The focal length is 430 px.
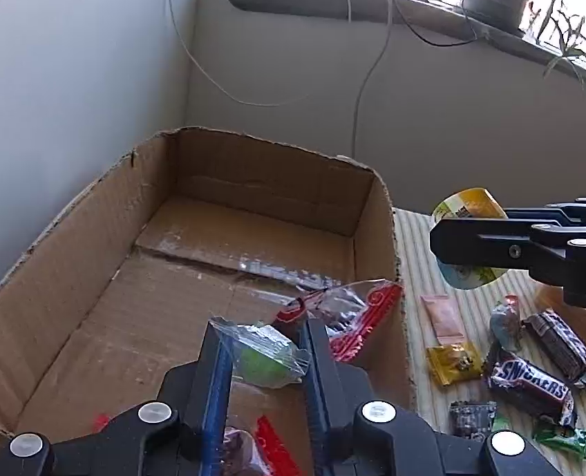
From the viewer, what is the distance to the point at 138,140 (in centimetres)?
50.5

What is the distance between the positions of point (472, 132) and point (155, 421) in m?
0.739

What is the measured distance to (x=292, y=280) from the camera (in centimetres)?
28.5

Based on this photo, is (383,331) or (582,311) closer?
(383,331)

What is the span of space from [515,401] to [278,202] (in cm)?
22.9

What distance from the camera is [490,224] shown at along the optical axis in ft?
0.484

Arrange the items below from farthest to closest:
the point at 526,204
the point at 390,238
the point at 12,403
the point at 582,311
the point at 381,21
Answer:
the point at 526,204 → the point at 381,21 → the point at 582,311 → the point at 390,238 → the point at 12,403

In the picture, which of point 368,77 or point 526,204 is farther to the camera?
point 526,204

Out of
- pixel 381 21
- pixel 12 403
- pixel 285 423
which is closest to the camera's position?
pixel 12 403

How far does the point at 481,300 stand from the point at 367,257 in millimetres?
111

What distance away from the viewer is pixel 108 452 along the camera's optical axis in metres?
0.065

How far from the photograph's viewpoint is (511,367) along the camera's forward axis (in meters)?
0.242

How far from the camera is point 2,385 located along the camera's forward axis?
146 mm

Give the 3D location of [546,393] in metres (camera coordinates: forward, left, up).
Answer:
(0.221, -0.161, -0.099)

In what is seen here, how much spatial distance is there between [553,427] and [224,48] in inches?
26.26

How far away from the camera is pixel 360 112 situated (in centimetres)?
68.5

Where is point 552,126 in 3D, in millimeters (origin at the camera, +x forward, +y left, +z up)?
(673, -492, 203)

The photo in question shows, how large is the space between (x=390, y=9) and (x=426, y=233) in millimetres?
416

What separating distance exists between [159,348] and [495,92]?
0.682m

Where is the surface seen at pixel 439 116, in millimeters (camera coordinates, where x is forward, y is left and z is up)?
(679, -255, 206)

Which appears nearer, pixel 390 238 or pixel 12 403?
pixel 12 403

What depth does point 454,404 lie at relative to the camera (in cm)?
22.6

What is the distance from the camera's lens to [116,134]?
1.407 ft
